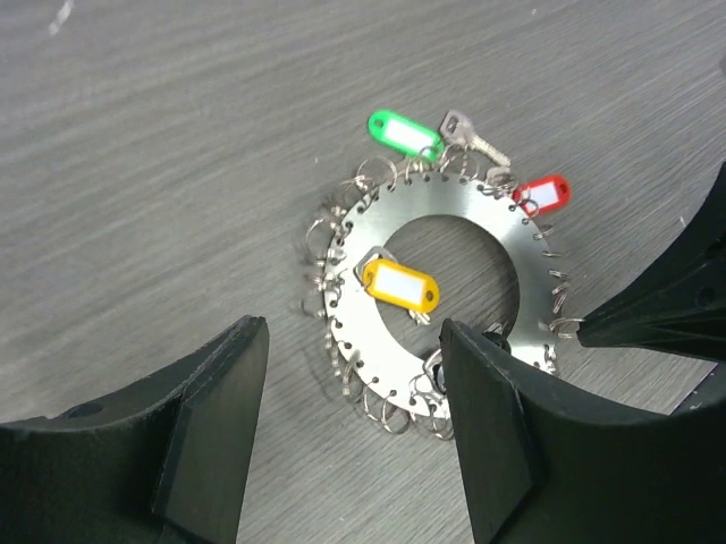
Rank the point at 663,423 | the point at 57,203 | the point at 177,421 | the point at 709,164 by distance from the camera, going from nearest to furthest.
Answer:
the point at 663,423, the point at 177,421, the point at 57,203, the point at 709,164

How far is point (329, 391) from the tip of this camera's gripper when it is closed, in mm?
86

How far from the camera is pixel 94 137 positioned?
0.216m

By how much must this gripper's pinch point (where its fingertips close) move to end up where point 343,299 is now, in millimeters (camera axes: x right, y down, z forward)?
(-8, -5, 84)

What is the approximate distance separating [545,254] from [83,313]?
24.5cm

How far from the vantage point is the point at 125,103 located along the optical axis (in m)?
0.224

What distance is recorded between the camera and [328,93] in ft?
0.855

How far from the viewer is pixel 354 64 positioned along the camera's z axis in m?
0.271

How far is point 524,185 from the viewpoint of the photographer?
287 millimetres

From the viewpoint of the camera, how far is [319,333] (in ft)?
0.750

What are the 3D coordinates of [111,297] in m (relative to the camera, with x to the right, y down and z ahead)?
(-0.116, 0.011, 0.203)

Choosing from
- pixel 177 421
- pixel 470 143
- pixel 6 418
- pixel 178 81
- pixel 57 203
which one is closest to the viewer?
pixel 177 421

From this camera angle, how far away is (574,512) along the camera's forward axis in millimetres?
65

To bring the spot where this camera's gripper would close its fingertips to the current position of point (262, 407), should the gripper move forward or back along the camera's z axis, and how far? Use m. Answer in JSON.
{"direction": "forward", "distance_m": 0.063}

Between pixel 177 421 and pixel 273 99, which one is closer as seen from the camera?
pixel 177 421

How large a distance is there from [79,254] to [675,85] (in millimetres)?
444

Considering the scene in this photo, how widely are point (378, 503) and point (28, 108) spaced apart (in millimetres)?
255

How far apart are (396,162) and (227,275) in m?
0.118

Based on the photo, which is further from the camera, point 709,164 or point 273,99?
point 709,164

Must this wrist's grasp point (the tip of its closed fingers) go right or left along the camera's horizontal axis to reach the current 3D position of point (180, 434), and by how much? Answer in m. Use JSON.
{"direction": "left", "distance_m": 0.029}

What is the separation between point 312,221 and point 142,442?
18.4 centimetres

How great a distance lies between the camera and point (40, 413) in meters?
0.185

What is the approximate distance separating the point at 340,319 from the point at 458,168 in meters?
0.123

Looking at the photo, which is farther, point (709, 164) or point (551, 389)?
point (709, 164)

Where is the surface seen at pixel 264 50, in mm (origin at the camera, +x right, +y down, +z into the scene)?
(-57, -129, 254)

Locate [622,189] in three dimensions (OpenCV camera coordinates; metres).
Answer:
(0.186, -0.061, 0.318)

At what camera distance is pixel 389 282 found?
9.35 inches
